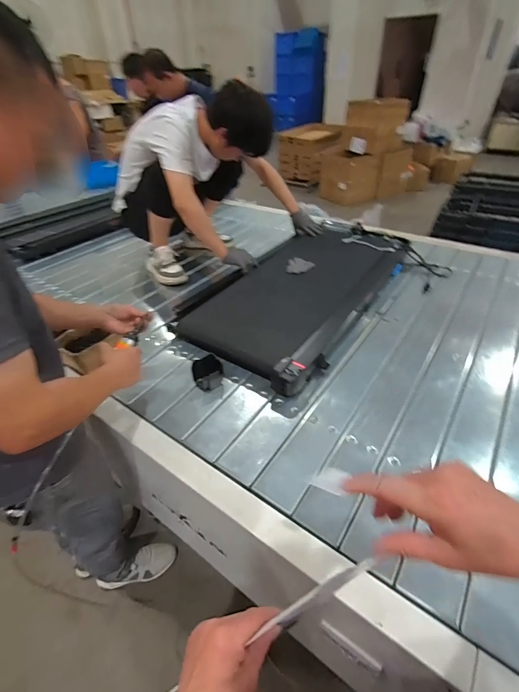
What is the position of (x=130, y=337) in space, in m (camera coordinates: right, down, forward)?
(-0.315, -0.021, 0.827)

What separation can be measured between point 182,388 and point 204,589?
0.835 meters

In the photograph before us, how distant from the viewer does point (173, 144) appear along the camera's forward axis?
3.688ft

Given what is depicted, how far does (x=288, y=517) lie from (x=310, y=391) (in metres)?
0.344

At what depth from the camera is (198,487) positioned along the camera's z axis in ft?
2.337

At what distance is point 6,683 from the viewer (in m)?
1.040

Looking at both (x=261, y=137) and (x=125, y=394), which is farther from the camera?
(x=261, y=137)

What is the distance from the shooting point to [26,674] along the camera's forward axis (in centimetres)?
105.2

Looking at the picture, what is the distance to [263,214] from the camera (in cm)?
227.0

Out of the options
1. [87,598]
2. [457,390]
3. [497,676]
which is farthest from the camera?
[87,598]

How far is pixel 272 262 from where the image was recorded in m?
1.385

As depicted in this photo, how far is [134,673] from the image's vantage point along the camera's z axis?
3.377ft

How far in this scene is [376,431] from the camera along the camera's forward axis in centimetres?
81.1

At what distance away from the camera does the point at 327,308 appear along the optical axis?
119.2cm

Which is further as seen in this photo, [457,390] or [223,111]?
[223,111]

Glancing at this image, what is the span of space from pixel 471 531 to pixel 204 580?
52.32 inches

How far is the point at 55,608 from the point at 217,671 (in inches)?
49.11

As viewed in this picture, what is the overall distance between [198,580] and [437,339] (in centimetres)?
121.6

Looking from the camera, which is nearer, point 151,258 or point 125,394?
point 125,394

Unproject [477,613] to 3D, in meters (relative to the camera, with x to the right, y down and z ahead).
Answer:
(0.340, 0.417, 0.528)

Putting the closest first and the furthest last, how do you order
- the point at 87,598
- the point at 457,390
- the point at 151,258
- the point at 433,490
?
the point at 433,490 → the point at 457,390 → the point at 87,598 → the point at 151,258

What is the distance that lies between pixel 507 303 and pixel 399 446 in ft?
2.882

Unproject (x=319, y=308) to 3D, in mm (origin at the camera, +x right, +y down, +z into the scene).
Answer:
(212, -134, 1202)
